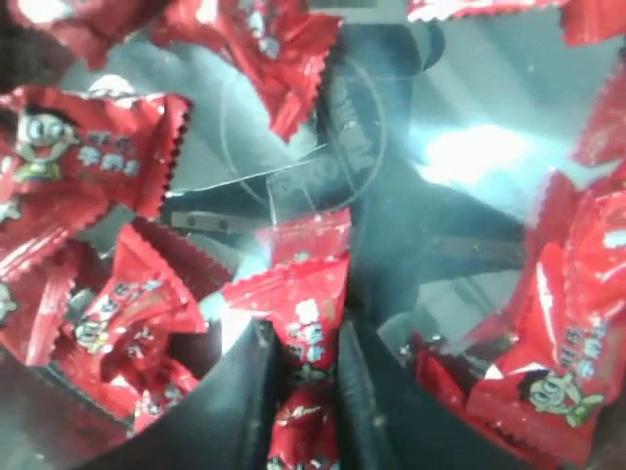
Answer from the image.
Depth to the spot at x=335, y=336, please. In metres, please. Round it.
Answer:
0.10
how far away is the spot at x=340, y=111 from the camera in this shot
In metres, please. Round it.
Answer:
0.11
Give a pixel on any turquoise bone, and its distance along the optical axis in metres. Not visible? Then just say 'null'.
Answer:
null
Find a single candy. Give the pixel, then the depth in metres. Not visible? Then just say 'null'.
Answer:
x=311, y=334, 0.10 metres
